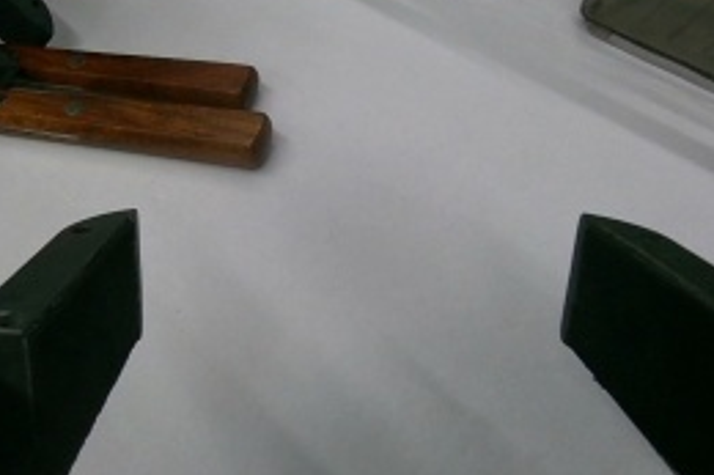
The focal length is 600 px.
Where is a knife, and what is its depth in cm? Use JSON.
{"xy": [210, 135], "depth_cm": 16.5}
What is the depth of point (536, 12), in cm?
20.5
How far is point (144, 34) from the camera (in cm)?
21.8
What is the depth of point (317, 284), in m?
0.145
